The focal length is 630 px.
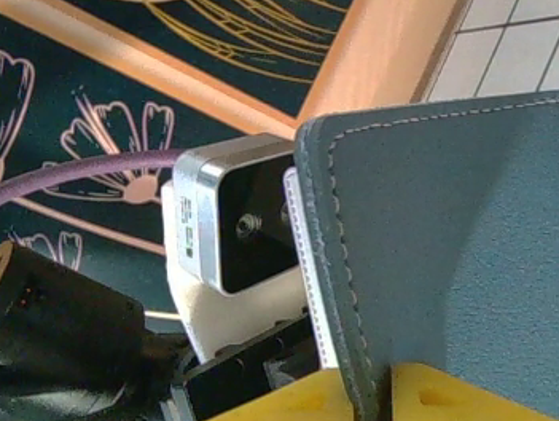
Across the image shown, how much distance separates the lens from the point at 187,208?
19.1 cm

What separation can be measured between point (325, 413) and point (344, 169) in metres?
0.033

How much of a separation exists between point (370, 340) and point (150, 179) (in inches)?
27.39

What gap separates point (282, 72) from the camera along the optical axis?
785 millimetres

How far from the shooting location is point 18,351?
0.232 meters

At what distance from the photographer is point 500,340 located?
110 mm

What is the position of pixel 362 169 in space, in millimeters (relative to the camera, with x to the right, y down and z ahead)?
(12, -6, 92)

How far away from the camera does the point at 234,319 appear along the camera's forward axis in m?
0.214

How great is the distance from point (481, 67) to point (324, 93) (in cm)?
22.0

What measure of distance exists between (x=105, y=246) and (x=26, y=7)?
0.914ft

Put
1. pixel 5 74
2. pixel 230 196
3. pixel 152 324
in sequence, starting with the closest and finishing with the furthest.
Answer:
pixel 230 196 → pixel 5 74 → pixel 152 324

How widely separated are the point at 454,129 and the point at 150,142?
2.245ft

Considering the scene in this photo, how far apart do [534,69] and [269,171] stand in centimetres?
46.1

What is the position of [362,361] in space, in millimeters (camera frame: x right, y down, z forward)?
(12, 21, 91)

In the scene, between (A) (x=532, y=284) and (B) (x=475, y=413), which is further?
(A) (x=532, y=284)

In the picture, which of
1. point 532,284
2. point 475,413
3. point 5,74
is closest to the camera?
point 475,413

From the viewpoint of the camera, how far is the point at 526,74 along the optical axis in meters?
0.574

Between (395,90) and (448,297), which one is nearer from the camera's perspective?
(448,297)

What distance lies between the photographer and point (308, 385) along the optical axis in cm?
8.5

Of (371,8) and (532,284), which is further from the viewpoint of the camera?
(371,8)

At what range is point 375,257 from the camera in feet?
0.307

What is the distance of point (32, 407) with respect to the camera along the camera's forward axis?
9.48 inches

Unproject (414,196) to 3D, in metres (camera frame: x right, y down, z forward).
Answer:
(0.022, -0.002, 0.099)
